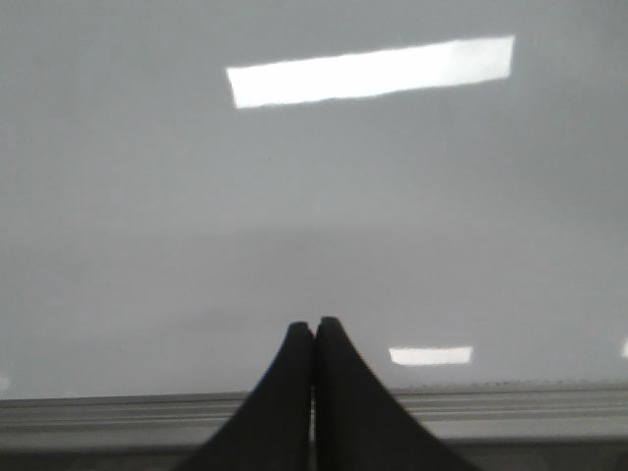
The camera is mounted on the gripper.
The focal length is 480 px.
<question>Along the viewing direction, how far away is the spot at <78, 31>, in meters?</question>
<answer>0.213 m.</answer>
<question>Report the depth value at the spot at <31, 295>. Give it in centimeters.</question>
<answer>19.5 cm.</answer>
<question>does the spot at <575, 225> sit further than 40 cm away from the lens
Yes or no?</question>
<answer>No.</answer>
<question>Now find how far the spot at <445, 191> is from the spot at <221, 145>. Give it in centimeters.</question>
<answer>9.5 cm.</answer>
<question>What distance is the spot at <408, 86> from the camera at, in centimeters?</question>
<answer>20.2 cm.</answer>
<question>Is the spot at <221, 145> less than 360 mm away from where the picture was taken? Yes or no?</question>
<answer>Yes.</answer>
